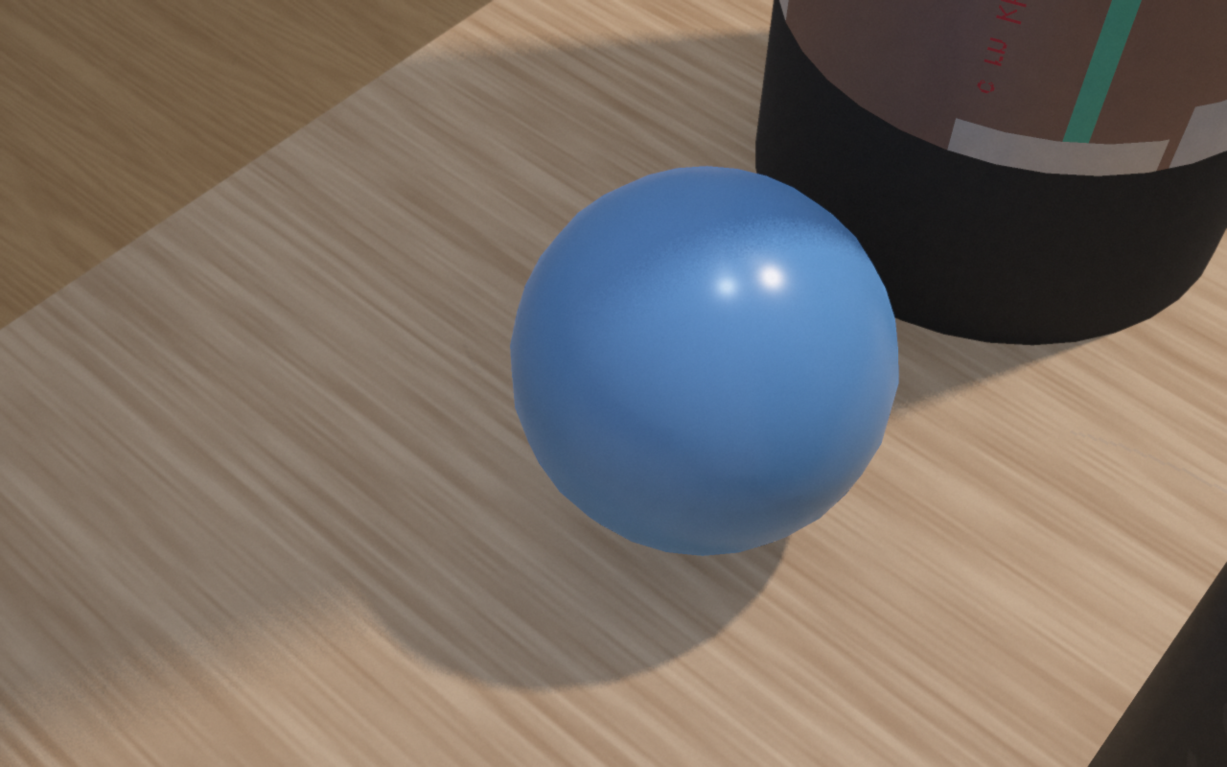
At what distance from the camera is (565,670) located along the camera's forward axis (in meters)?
0.21

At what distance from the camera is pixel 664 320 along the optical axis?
182 millimetres

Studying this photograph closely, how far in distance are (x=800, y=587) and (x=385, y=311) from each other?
0.284ft

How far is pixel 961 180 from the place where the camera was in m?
0.22

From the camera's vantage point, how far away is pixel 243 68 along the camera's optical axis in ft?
4.67

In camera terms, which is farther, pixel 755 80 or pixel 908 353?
pixel 755 80

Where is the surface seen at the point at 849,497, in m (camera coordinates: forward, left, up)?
(0.228, -0.037, -0.018)

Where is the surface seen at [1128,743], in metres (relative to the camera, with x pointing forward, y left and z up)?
(0.154, -0.055, -0.039)

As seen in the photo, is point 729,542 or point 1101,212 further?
point 1101,212

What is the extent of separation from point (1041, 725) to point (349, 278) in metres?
0.14

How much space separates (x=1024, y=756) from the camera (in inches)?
7.93

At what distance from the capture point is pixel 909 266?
0.24 meters

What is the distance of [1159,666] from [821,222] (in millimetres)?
72

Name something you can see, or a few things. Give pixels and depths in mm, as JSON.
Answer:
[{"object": "ball", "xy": [705, 360], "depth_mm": 181}]

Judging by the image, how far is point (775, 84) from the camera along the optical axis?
0.818 ft

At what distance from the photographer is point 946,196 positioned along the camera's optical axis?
0.23m

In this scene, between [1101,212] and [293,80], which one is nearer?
[1101,212]

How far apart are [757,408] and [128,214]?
3.983 feet
